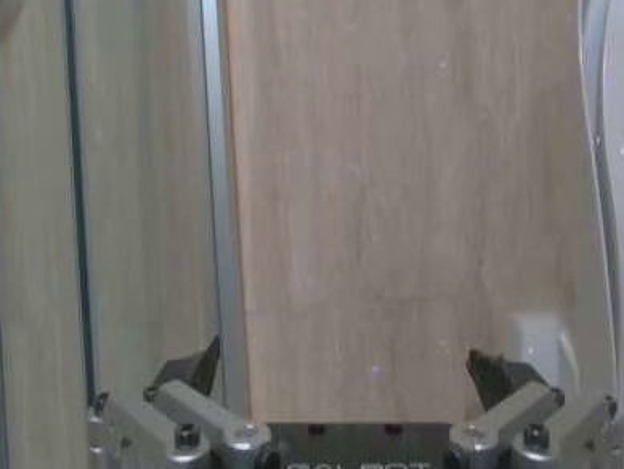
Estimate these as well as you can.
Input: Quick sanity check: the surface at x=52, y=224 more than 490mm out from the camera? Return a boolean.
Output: False
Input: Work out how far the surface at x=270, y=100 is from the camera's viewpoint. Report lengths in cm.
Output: Estimated at 72.8cm.
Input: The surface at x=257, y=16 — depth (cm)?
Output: I'd say 73.5cm.
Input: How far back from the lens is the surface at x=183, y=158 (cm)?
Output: I'd say 65.5cm.
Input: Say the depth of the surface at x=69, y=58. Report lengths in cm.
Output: Roughly 37.5cm.
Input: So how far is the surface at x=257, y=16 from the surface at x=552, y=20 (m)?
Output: 0.416m
